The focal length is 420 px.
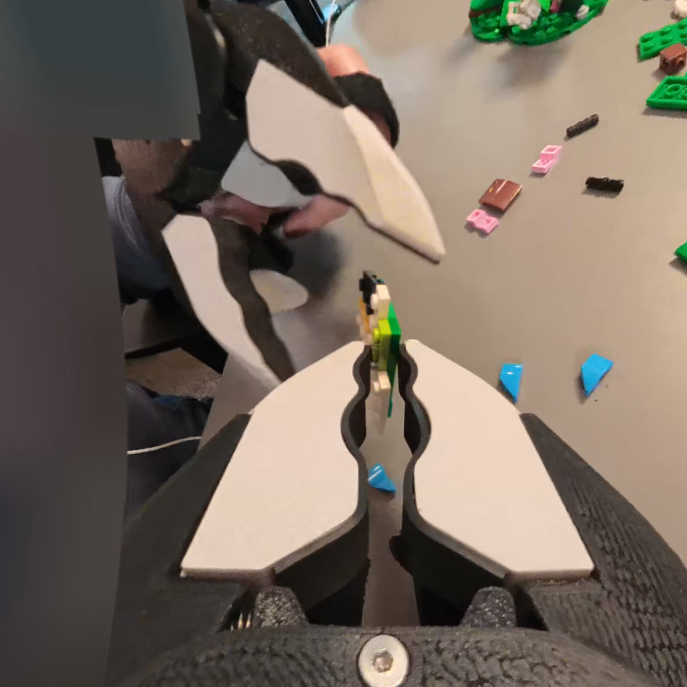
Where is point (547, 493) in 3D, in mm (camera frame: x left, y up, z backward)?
(-37, -27, -70)

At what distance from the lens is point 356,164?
0.452 ft

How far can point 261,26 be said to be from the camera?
154 millimetres

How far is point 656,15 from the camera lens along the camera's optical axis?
22.7 cm

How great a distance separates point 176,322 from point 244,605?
1.210 feet

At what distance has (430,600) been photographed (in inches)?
5.60

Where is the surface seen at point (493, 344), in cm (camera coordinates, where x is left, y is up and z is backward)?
(-6.8, -0.2, -18.1)

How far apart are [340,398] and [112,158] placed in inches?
19.63

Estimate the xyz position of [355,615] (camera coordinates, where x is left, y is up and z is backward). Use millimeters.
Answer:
(-5, -105, -154)

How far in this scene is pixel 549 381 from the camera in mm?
159

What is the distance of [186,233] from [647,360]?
18.7cm

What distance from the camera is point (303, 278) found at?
284 millimetres

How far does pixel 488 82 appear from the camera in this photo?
0.279 metres

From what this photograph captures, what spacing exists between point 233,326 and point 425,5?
1.225ft

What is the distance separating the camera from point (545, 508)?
0.219ft

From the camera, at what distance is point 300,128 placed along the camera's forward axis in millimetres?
148
